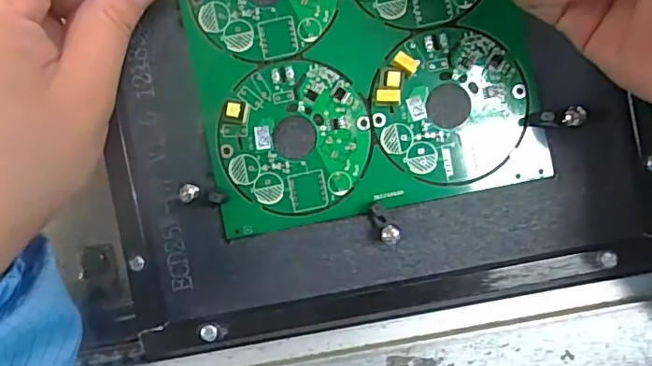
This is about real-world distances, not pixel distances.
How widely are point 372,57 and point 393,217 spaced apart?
0.071 metres

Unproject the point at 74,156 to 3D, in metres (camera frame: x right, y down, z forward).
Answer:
(-0.089, -0.009, 0.187)

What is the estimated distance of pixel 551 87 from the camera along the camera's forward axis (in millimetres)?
228

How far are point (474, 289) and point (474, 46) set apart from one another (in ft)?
0.347

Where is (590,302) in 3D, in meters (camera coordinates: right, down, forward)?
(0.113, 0.051, 0.226)

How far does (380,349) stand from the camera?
0.747 feet

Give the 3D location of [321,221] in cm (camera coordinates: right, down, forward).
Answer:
(-0.2, 1.7, 23.5)

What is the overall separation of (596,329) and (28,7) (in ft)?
0.792

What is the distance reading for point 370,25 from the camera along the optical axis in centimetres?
23.2

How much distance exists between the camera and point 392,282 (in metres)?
0.233

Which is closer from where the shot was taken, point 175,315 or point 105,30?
point 105,30

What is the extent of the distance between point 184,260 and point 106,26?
10.4 cm

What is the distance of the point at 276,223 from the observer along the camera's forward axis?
236 mm

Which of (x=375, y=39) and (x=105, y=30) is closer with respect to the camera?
(x=105, y=30)

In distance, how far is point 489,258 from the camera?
232mm

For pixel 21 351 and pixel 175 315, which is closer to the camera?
pixel 21 351

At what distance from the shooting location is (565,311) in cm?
22.4

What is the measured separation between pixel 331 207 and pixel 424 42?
0.083 m

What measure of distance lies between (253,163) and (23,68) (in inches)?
3.82

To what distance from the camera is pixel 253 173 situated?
9.30 inches

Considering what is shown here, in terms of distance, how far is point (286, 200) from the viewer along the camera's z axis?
0.236 m
